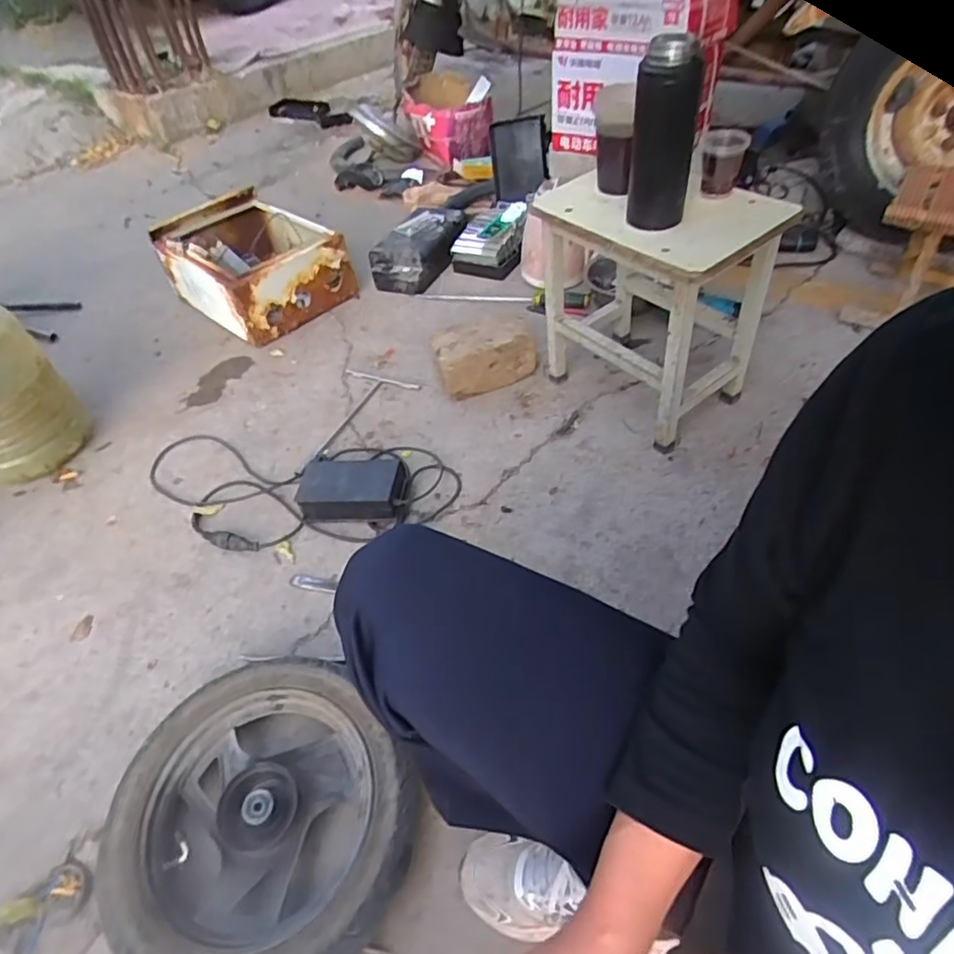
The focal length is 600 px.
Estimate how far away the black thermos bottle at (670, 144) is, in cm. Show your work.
Edge pixels: (676, 32), (651, 230)
Actual span ~ 26.9 cm
Span in pixels = sqrt((676 - 651)**2 + (230 - 32)**2) = 200 px
Depth = focal length * actual span / span in pixels = 600 * 26.9 / 200 = 80.7 cm
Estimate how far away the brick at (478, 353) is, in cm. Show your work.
Edge pixels: (436, 369), (536, 340)
Actual span ~ 20.9 cm
Span in pixels = sqrt((536 - 436)**2 + (369 - 340)**2) = 104 px
Depth = focal length * actual span / span in pixels = 600 * 20.9 / 104 = 120.6 cm
